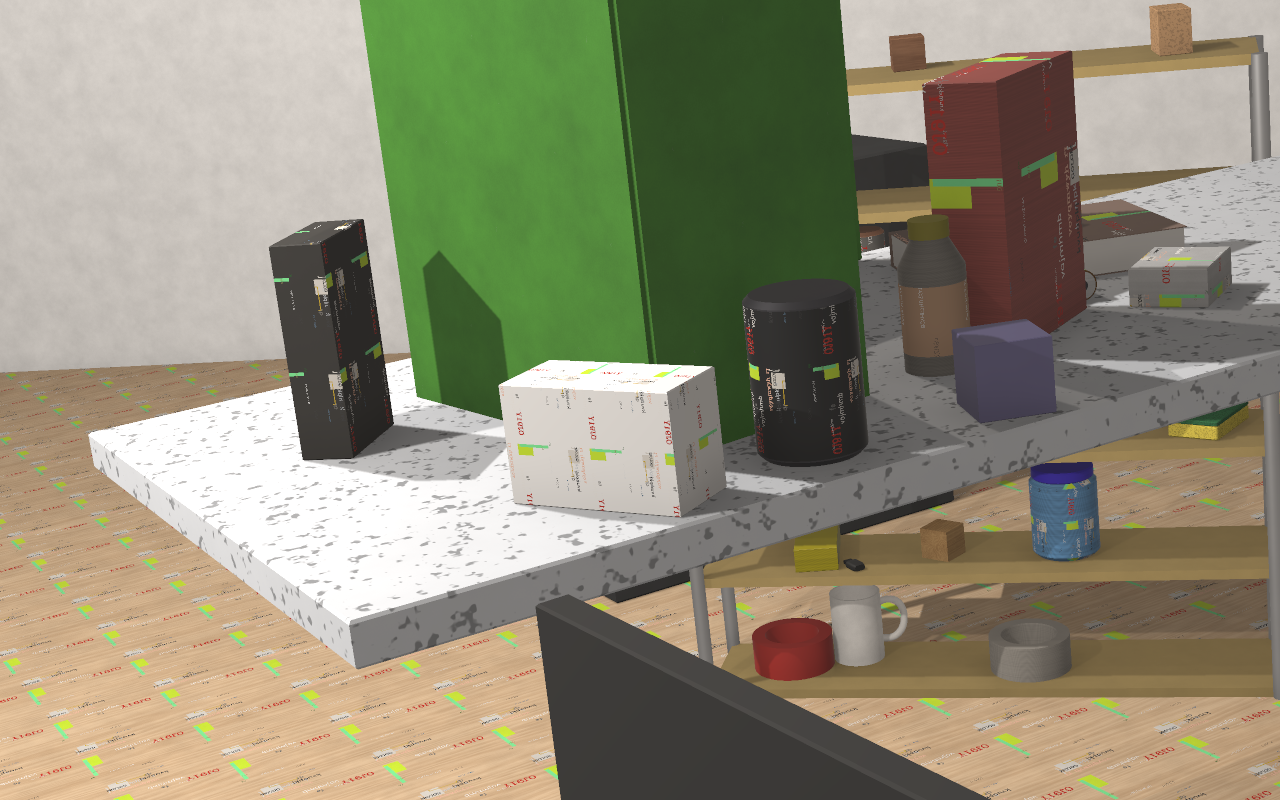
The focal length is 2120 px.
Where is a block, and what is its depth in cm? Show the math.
Position in the image: (1004, 370)
Opposite edges: (955, 377), (1053, 363)
Size in the image = √((1053 − 955)² + (377 − 363)²) = 99 px
True size ≈ 6.8 cm
Depth = focal length × true size ÷ size in the image = 2120 × 6.8 ÷ 99 = 145.6 cm
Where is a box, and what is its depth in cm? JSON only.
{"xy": [1010, 184], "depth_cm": 155.1}
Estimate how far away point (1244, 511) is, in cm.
340.9
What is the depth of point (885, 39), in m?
4.64
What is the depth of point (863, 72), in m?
2.75
